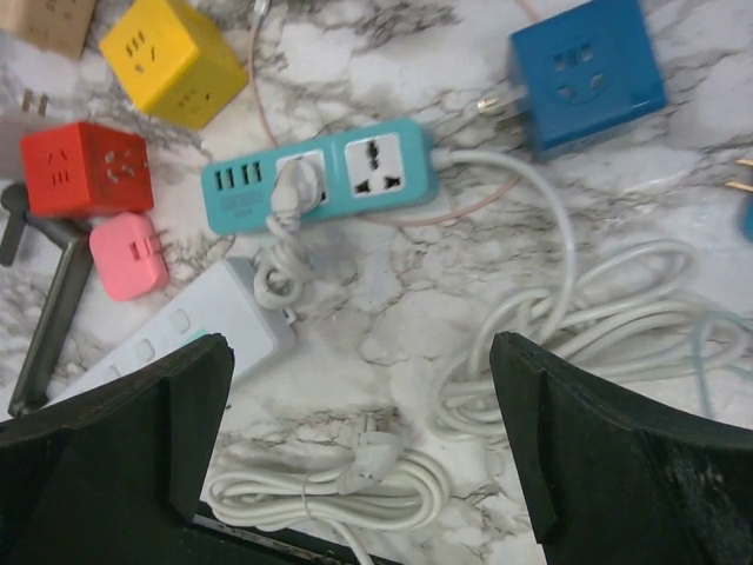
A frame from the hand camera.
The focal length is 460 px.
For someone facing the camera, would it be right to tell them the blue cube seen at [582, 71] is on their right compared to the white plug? No.
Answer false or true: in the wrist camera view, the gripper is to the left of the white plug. False.
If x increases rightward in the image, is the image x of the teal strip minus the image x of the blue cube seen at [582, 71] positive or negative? Negative.
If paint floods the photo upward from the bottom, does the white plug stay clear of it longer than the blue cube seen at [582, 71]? No.
